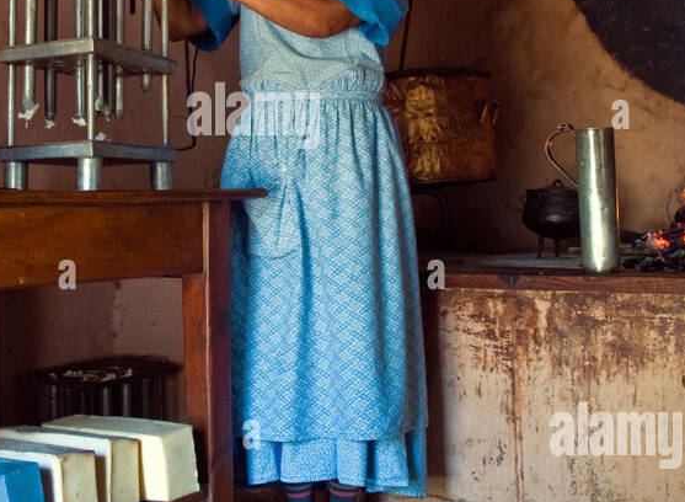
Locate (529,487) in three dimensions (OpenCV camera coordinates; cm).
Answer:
(53, 67, 320)

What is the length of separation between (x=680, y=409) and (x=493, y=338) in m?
0.54

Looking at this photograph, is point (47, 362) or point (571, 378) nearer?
point (571, 378)

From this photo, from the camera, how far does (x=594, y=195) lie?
3.30 m

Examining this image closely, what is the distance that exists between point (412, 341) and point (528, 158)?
2842 millimetres

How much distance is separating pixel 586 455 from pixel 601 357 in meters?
0.28

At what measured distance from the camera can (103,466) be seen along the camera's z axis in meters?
2.48

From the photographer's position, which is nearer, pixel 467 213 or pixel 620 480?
pixel 620 480

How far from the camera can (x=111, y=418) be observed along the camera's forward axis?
2783 millimetres

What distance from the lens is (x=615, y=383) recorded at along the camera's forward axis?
3072 millimetres

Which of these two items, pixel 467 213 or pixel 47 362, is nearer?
pixel 47 362

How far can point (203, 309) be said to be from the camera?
264 centimetres

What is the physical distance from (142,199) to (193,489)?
74 centimetres

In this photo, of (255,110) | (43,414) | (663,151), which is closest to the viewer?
(255,110)

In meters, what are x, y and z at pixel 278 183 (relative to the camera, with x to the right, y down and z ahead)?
(-0.17, -0.18, 2.83)

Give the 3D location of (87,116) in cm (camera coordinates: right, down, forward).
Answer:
(-57, -30, 236)

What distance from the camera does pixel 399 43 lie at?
18.0ft

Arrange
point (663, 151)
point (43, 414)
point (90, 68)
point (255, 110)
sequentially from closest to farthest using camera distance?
point (90, 68) → point (255, 110) → point (43, 414) → point (663, 151)

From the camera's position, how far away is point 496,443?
325 centimetres

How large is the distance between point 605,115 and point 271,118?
2962 mm

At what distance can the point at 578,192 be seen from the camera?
11.6 ft

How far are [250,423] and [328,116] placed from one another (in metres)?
0.83

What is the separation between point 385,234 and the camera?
289 centimetres
